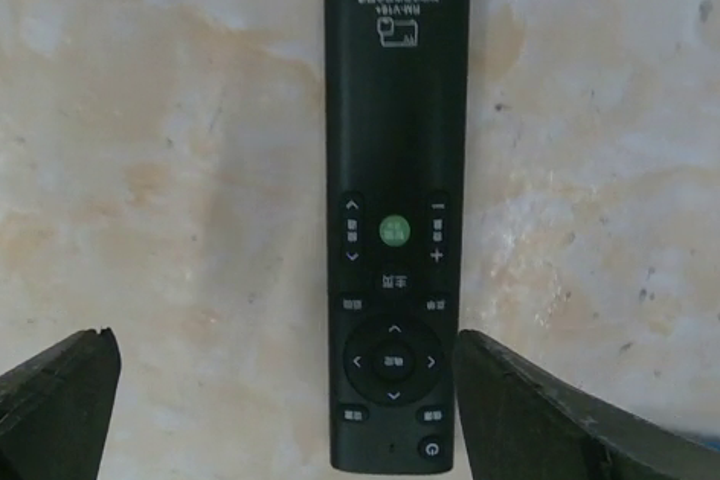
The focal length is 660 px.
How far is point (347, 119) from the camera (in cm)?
18.4
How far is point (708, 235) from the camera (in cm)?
19.6
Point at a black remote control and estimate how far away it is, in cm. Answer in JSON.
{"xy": [392, 6], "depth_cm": 17.5}
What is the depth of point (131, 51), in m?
0.20
